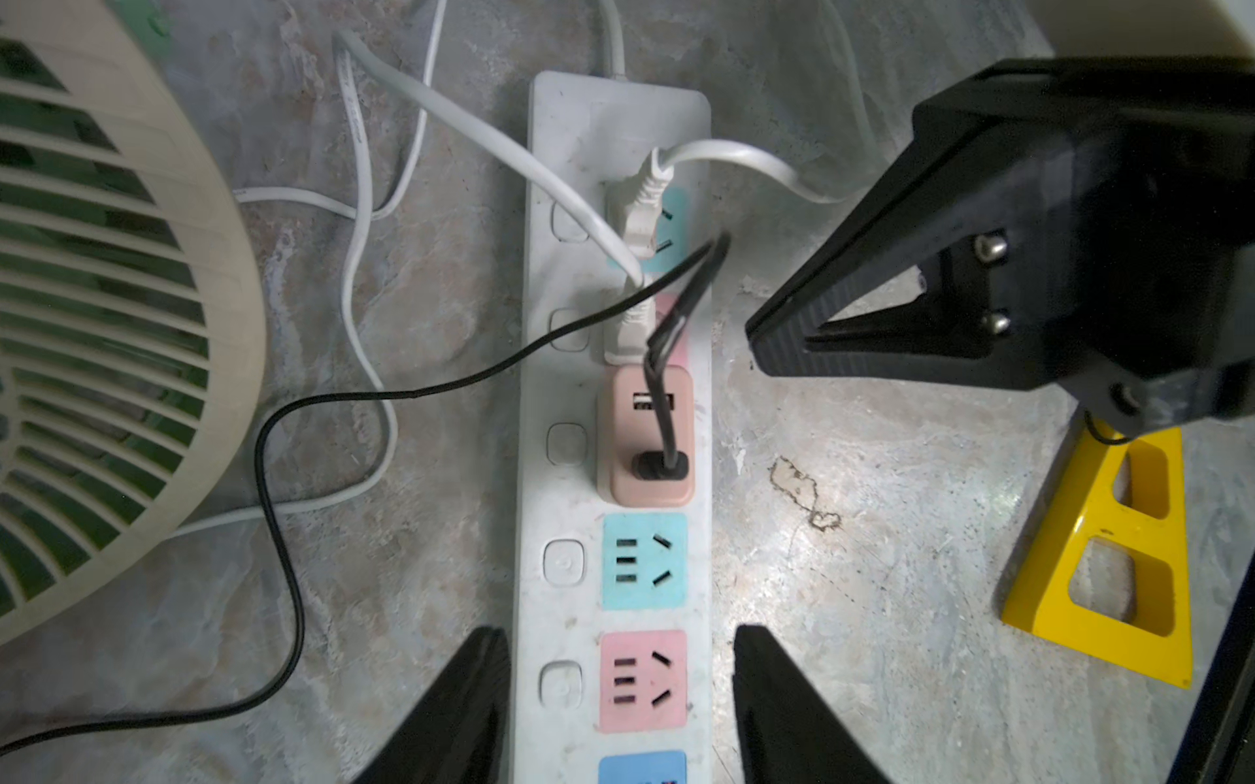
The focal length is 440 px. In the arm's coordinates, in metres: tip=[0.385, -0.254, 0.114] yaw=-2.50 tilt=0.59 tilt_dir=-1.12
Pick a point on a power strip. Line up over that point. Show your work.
Power strip: at (612, 592)
Where the gripper would land: (597, 558)
Gap right in the picture ≈ 0.006 m
Gap up in the picture ≈ -0.012 m
Picture right, in the arm's axes = (cos(yaw), sin(yaw)) = (cos(-2.50), sin(-2.50)) = (-0.801, -0.598)
Picture up, in the arm's axes = (-sin(yaw), cos(yaw)) = (0.598, -0.801)
Move = gap right × picture right + gap up × picture up = 0.006 × (-0.801, -0.598) + (-0.012) × (0.598, -0.801) = (-0.012, 0.006) m
Target = tip + move = (0.385, -0.254) + (-0.012, 0.006) = (0.373, -0.248) m
Distance to move = √((-0.012)² + 0.006²) = 0.013 m
Lined up before the move (within 0.02 m)? 0.013 < 0.02, so yes
